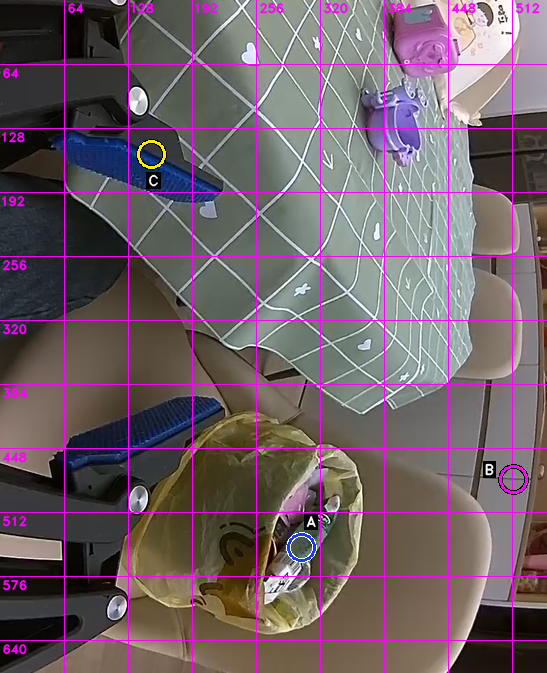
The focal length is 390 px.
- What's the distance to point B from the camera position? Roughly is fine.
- Looks like 105cm.
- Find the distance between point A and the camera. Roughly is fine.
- Roughly 37cm.
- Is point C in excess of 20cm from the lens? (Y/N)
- N.
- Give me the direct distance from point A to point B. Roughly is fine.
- 104cm or so.
